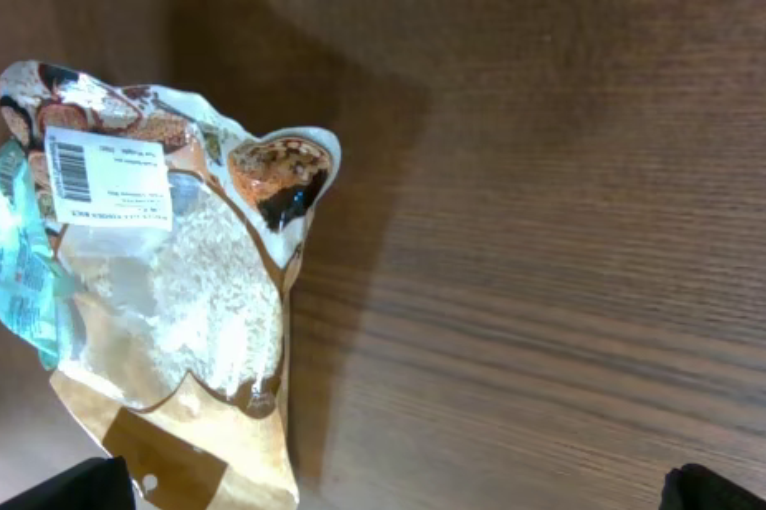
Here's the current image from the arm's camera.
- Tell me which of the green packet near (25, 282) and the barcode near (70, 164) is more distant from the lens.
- The green packet.
